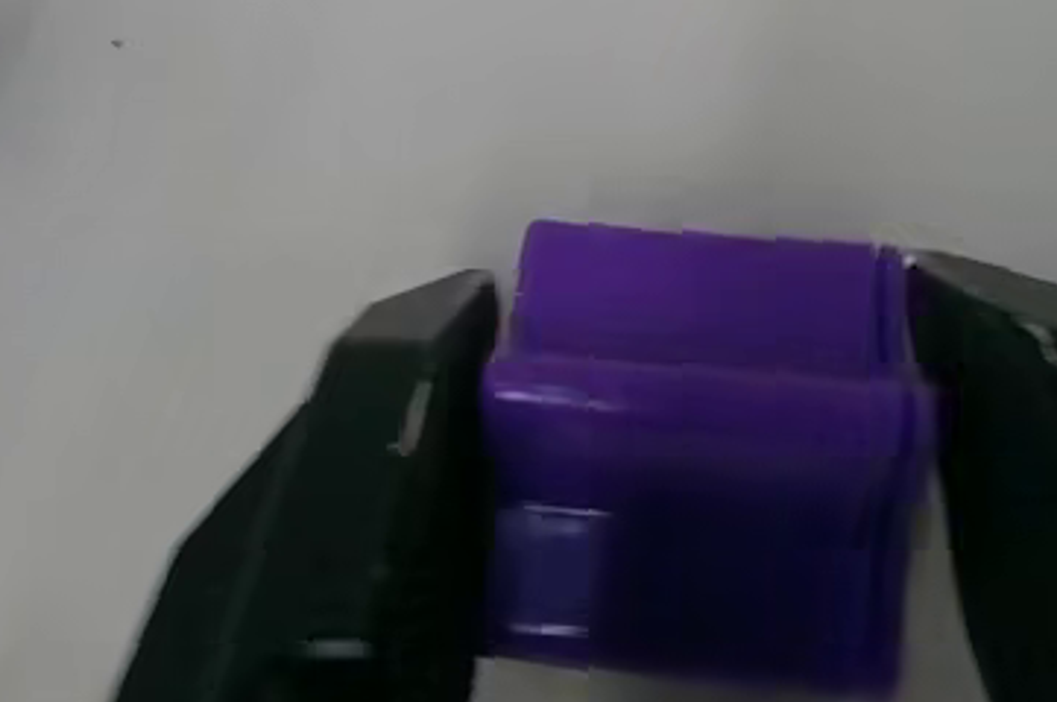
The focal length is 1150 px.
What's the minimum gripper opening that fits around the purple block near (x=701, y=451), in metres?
0.029
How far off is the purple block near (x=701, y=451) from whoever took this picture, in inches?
3.0
